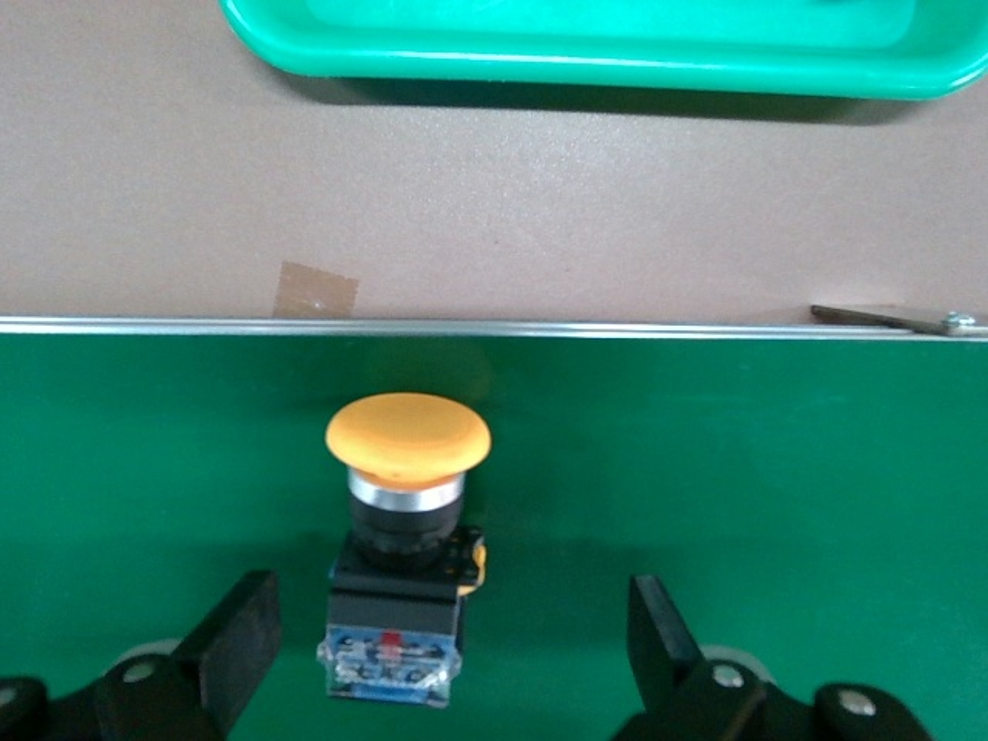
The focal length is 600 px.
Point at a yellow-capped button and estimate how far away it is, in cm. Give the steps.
Pixel: (406, 440)
Edge pixels: (326, 441), (490, 441)
Size in pixels = 490 − 326 = 164 px
True size ≈ 4.0 cm
Distance from the camera = focal length × true size ÷ size in pixels = 600 × 4.0 ÷ 164 = 14.6 cm
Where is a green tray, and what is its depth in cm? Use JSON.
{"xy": [914, 50], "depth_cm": 19.6}
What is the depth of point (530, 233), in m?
0.220
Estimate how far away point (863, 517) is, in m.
0.171
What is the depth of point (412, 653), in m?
0.143
